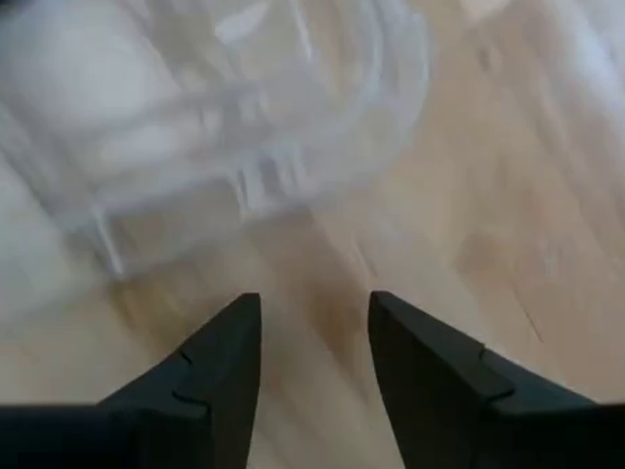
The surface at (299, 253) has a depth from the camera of 12.2 centimeters.
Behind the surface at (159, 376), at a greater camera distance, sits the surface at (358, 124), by 6.7 centimeters.
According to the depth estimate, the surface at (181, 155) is 11.4 centimeters from the camera.
